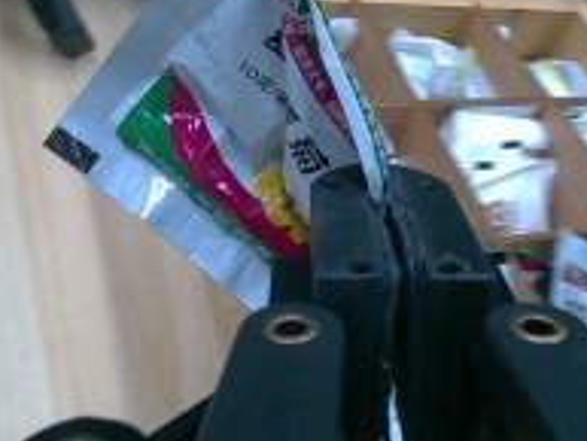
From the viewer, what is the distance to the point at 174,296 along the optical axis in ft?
0.87

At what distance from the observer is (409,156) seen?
0.26m

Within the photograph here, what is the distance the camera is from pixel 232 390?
6.2cm

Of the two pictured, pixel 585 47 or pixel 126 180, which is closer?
pixel 126 180

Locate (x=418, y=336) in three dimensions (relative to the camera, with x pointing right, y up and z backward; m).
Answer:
(0.015, -0.014, -0.079)

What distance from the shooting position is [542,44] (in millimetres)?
355

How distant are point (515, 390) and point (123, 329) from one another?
208 mm

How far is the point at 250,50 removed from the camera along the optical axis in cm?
11.7

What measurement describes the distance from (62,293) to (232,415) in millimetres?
212

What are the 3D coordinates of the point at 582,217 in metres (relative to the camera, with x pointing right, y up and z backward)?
(0.120, 0.001, -0.270)

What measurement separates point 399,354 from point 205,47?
0.07m

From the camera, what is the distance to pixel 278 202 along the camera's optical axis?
0.13 metres

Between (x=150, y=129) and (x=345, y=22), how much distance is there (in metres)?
0.18

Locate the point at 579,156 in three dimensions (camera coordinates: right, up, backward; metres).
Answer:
(0.120, 0.027, -0.271)

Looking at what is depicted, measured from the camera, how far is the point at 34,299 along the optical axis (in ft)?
0.82

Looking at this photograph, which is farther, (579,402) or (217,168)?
(217,168)

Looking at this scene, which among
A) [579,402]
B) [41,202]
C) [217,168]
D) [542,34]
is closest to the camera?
[579,402]

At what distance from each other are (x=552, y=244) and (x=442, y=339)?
16.5 centimetres

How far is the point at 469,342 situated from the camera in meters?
0.08

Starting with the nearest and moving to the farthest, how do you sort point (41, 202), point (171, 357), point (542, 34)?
point (171, 357), point (41, 202), point (542, 34)

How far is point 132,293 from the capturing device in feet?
0.86

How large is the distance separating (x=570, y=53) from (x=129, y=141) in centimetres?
29.9

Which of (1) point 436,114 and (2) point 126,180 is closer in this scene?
(2) point 126,180
